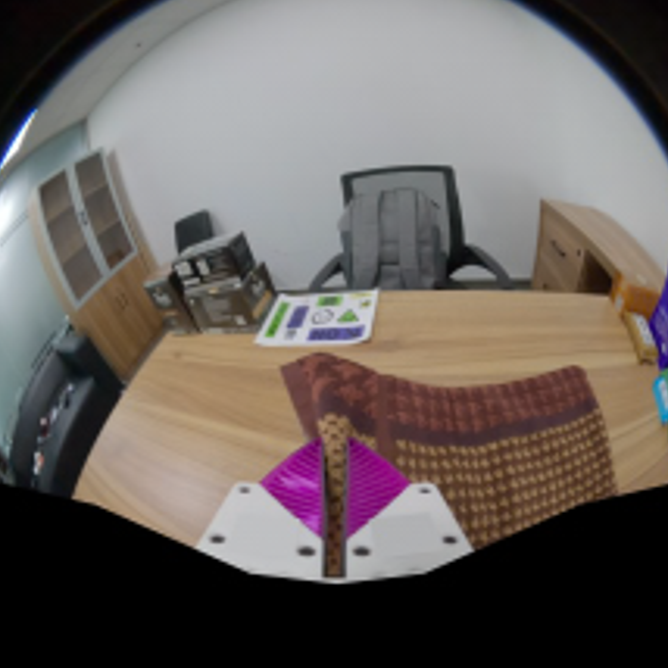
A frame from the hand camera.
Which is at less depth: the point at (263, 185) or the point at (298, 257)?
The point at (263, 185).
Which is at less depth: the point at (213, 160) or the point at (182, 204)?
The point at (213, 160).
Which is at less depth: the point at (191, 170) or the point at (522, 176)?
The point at (522, 176).
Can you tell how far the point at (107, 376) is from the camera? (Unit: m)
1.24 meters.
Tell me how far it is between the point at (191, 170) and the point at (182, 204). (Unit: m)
0.28 meters.
